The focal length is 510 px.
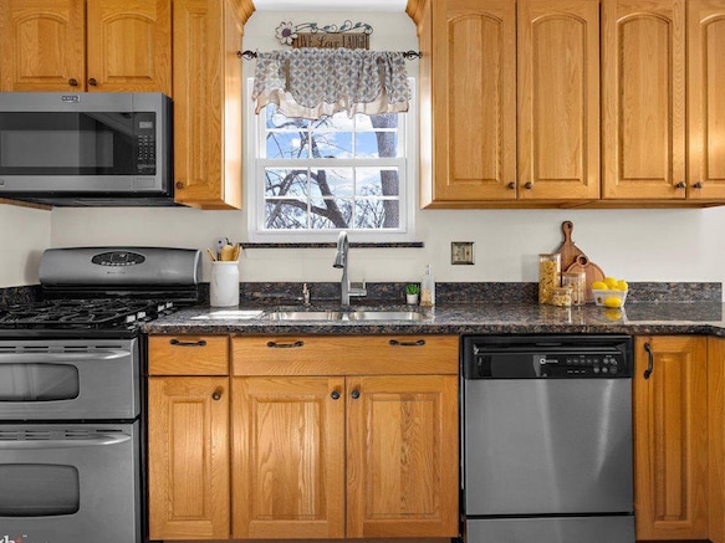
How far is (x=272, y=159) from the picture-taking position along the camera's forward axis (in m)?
2.68

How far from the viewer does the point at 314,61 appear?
2.47m

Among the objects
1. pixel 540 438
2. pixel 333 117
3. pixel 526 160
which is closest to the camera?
pixel 540 438

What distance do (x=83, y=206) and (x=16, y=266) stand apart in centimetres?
42

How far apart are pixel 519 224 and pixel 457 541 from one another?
1.50 metres

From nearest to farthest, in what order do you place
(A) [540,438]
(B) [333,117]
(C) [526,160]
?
1. (A) [540,438]
2. (C) [526,160]
3. (B) [333,117]

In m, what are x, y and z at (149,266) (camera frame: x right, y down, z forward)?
(-1.04, -0.02, 2.46)

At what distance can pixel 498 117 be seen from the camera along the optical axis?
2.23 metres

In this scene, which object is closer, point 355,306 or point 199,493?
point 199,493

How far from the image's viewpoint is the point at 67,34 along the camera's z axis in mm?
2196

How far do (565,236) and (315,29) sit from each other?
5.50 feet

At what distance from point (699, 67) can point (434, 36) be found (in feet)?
3.84

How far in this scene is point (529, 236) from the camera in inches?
103

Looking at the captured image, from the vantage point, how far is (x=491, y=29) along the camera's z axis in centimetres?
223

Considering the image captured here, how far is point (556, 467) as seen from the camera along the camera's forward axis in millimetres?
1906

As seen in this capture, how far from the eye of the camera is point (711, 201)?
2.37 meters

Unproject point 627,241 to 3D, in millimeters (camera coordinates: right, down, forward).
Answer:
(1360, -154, 2623)

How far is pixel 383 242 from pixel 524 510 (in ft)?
4.40

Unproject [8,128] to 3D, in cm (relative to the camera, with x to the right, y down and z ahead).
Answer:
(-149, -60, 211)

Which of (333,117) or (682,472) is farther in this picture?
(333,117)

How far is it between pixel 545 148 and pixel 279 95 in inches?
50.6

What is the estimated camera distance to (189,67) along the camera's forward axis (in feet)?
7.28
